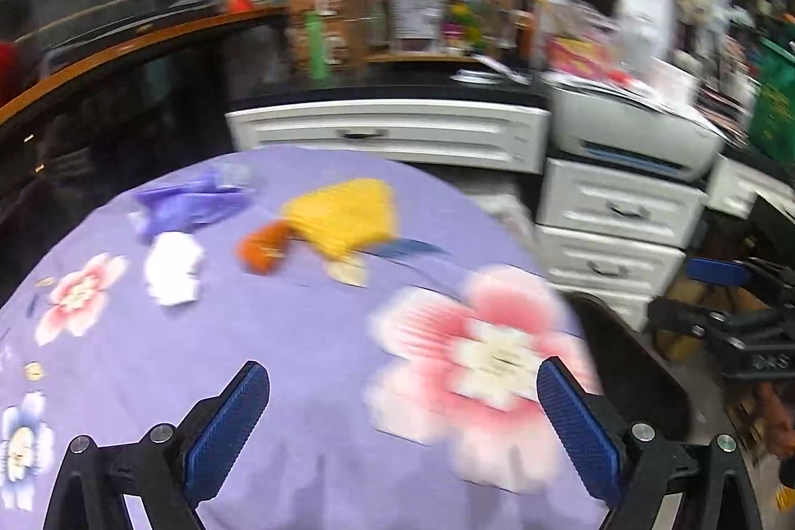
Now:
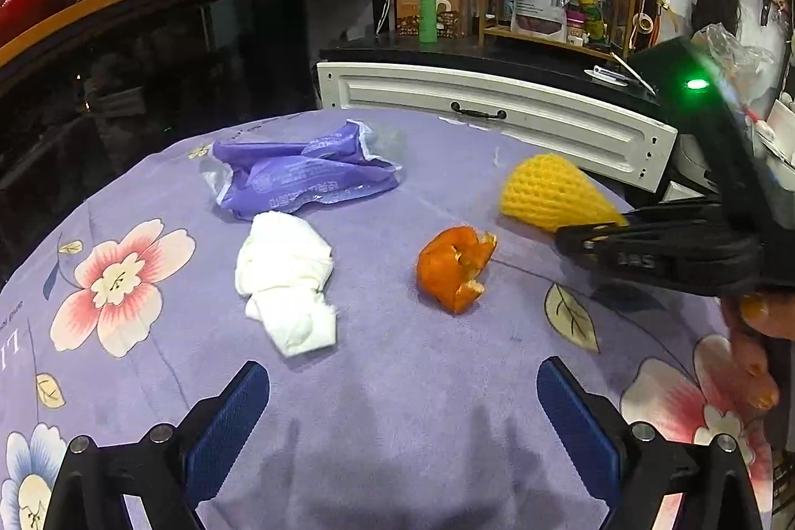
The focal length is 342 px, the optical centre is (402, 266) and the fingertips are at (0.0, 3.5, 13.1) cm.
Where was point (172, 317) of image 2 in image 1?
[113, 306]
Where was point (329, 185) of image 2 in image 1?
[204, 210]
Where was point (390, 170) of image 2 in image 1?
[243, 193]
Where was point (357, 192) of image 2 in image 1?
[224, 211]
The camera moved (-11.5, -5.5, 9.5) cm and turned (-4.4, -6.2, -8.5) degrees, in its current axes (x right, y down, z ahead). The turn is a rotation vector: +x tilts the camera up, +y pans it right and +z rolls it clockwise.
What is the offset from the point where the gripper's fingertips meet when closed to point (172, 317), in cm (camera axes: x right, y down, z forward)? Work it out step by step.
Match in image 1: (113, 306)
Lens distortion: too large to triangulate
Estimated depth ~ 19.0 cm
Right of the camera ~ -15.5 cm
Down from the camera ~ 3.5 cm
Offset = (right, down, depth) - fingertips = (-15.5, 3.5, 19.0) - (0.0, 3.5, 13.1) = (-15.5, 0.0, 5.9) cm
If I closed now, would that point be between the fingertips? no
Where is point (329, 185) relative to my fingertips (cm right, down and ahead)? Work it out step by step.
Match in image 1: (204, 210)
Lens distortion: too large to triangulate
Estimated depth ~ 25.0 cm
Right of the camera ~ -5.6 cm
Down from the camera ~ -6.2 cm
Offset = (right, down, depth) - fingertips = (-5.6, -6.2, 25.0) - (0.0, 3.5, 13.1) = (-5.6, -9.7, 11.9) cm
If I closed now, would that point be between the fingertips? no
